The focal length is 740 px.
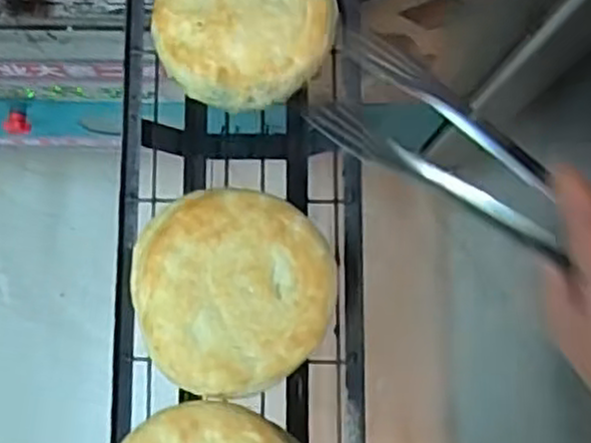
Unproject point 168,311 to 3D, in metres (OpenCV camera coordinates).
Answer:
(-0.072, 0.051, 0.417)

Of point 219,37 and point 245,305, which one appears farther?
point 219,37

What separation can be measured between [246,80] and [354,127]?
81mm

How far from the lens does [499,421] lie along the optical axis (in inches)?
45.55

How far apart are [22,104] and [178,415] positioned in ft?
1.88

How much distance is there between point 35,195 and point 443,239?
2.161ft

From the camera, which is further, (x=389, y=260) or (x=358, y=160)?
(x=389, y=260)

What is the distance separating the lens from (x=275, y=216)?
43.3cm

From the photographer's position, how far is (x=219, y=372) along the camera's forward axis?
413 mm

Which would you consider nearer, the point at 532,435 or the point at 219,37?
the point at 219,37

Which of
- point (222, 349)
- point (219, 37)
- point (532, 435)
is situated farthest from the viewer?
point (532, 435)

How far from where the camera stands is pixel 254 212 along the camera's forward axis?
16.93 inches

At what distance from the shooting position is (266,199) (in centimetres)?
43.5

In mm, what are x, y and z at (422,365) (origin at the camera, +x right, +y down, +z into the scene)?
(201, 228, 1186)

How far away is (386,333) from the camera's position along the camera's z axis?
1216mm

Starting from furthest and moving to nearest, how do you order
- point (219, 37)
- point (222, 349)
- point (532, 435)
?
point (532, 435) → point (219, 37) → point (222, 349)

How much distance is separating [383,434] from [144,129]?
83.4 centimetres

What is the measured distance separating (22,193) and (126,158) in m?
0.76

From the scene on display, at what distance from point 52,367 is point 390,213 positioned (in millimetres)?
591

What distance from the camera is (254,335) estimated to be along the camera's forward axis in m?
0.42

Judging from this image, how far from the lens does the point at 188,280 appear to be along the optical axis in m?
0.42

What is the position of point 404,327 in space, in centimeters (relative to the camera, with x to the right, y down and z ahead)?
(17.5, 17.0, 120.3)

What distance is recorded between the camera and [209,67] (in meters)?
0.47
